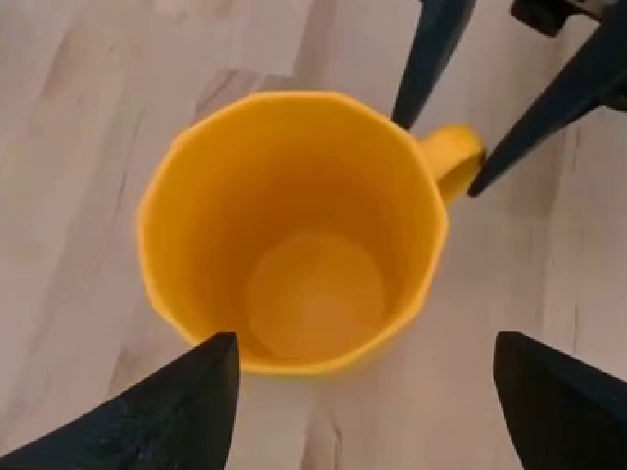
**Estimate the distance that separates the spot at pixel x=477, y=434 and the spot at pixel x=20, y=148.
[a] 267 mm [b] 413 mm**
a

**What's the depth of the spot at pixel x=20, y=148 in this frame?
[a] 285 mm [b] 1041 mm [c] 545 mm [d] 1990 mm**
a

**hey which is further back, the spot at pixel x=136, y=405 or the spot at pixel x=5, y=194
[a] the spot at pixel x=136, y=405 [b] the spot at pixel x=5, y=194**
b

**At what distance from the camera does the spot at pixel x=498, y=22 appear?
[a] 1604 mm [b] 289 mm [c] 906 mm [d] 512 mm**
b

**Range to the spot at pixel x=598, y=465?
[a] 25 mm [b] 15 mm [c] 71 mm [d] 42 mm**
c

